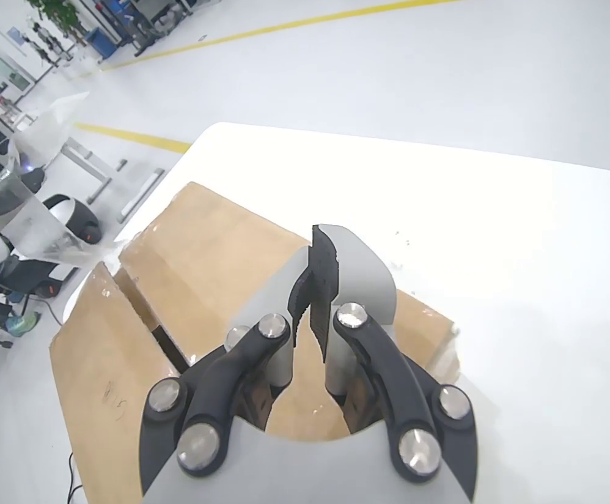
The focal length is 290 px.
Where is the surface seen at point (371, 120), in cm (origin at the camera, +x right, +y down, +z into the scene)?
(32.1, -65.5, 140.6)

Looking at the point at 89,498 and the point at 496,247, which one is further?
the point at 496,247

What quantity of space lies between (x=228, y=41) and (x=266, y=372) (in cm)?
340.7

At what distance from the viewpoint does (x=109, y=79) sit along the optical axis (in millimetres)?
3917

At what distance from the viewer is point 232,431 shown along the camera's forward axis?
6.2cm

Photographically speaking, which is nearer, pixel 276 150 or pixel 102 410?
pixel 102 410

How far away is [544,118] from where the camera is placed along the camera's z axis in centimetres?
100.8

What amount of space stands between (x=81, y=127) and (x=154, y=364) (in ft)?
14.17

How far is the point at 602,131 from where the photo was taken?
2.918 ft

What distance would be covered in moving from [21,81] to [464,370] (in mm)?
7220

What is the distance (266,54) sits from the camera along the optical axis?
221.7cm

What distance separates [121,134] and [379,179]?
3.01 m

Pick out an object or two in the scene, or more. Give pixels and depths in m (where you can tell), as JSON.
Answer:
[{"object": "box", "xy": [211, 255], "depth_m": 0.247}, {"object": "lifted tape", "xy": [52, 229]}]

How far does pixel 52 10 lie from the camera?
3931mm

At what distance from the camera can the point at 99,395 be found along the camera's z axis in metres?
0.23

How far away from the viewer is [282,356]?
85 millimetres

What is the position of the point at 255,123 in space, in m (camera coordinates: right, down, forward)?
(-0.318, -0.810, 1.816)
